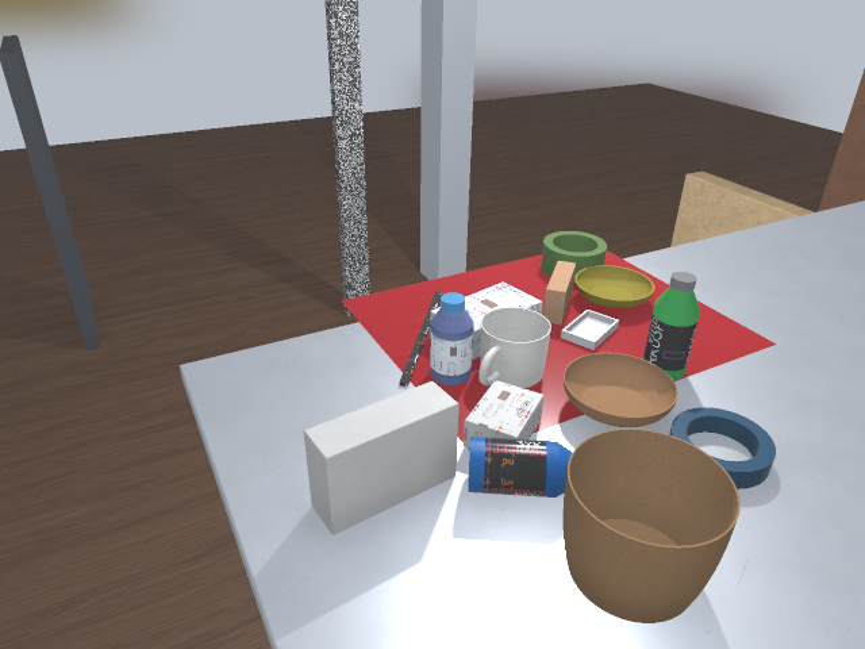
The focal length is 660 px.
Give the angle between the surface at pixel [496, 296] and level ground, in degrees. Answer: 0
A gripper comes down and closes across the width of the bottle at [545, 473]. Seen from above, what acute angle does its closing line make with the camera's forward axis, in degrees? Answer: 4
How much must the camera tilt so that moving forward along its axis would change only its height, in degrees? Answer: 59
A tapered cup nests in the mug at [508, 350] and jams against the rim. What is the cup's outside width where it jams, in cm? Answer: 9
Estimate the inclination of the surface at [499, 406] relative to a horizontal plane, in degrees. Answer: 0
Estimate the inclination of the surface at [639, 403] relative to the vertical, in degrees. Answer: 89
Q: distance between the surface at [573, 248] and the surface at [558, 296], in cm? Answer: 24
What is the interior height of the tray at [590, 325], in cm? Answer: 1
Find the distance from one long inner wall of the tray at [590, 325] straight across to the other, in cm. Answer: 4
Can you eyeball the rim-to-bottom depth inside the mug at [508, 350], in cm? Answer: 7
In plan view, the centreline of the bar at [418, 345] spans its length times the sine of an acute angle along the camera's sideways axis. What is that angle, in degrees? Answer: 10
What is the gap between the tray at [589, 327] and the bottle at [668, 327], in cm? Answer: 7
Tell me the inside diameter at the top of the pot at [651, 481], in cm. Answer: 13
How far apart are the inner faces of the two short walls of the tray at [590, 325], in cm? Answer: 7
